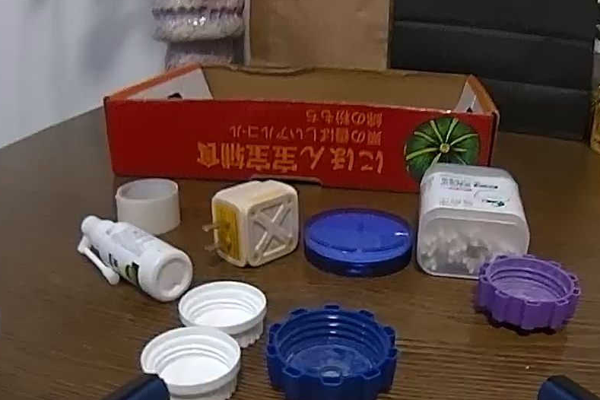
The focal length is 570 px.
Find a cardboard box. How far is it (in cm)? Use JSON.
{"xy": [373, 131], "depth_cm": 43.1}
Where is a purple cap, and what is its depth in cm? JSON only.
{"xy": [525, 292], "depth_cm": 28.0}
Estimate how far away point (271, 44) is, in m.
0.757
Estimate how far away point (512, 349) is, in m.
0.263
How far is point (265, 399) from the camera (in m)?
0.225
